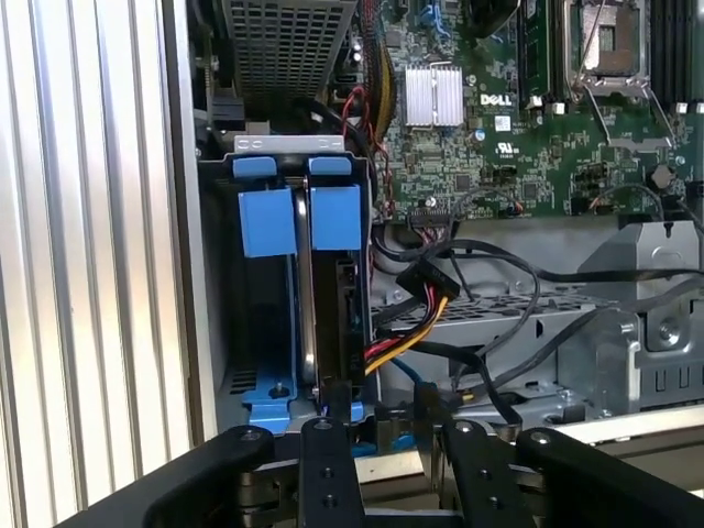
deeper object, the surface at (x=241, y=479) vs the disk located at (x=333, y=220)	disk located at (x=333, y=220)
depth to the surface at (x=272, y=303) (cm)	31.8
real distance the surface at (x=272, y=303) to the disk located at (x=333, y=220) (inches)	6.0
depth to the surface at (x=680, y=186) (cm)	37.9
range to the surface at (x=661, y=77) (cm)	36.3
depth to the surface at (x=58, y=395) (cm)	31.0
